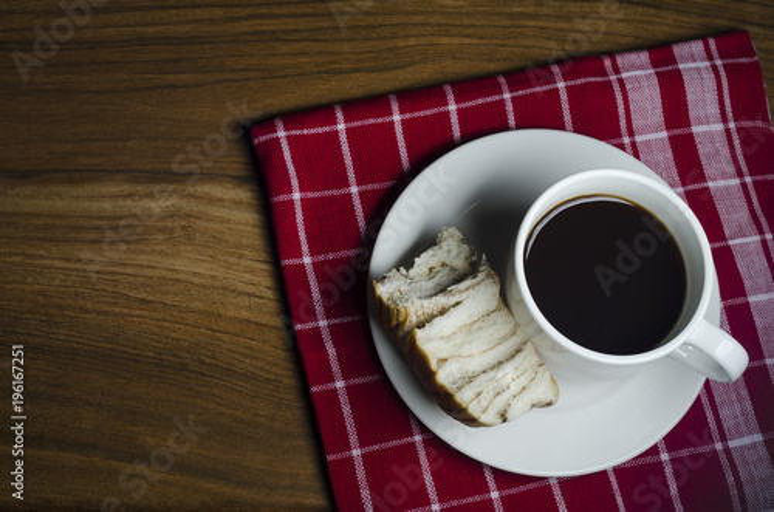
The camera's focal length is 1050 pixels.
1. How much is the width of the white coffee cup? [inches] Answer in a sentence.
In reality, the white coffee cup is 3.4 inches wide.
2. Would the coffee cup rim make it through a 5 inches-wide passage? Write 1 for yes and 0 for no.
1
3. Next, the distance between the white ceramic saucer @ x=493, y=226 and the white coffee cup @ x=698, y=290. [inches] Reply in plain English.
Straight-line distance, the white ceramic saucer @ x=493, y=226 to the white coffee cup @ x=698, y=290: 3.7 inches.
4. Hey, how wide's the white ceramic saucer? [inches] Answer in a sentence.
The true width of the white ceramic saucer is 6.1 inches.
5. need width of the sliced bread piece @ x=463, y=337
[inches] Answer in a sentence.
The real width of the sliced bread piece @ x=463, y=337 is roughly 1.9 inches.
